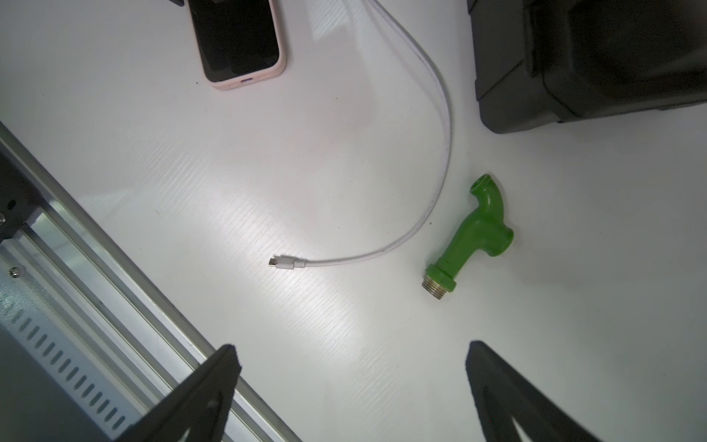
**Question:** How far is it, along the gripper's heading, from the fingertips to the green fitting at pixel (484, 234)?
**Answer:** Along the tool axis, the green fitting at pixel (484, 234) sits beyond the tool tip by 11.8 centimeters.

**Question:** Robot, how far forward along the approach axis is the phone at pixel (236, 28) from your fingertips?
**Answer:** For the fingertips to be even with the phone at pixel (236, 28), the arm must advance 20.2 centimeters.

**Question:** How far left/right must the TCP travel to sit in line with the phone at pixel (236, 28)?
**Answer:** Seen from the wrist camera, the phone at pixel (236, 28) is offset from the fingertips by 10.3 centimeters to the left.

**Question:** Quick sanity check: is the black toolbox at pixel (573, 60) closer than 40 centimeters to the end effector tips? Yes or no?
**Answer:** Yes.

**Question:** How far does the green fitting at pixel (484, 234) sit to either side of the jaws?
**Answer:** Centering the tool tip on the green fitting at pixel (484, 234) calls for a sideways translation of 11.1 centimeters to the right.

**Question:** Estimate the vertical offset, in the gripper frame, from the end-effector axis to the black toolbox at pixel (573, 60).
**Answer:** In the gripper's frame, the vertical correction needed to align with the black toolbox at pixel (573, 60) is 9.7 centimeters up.

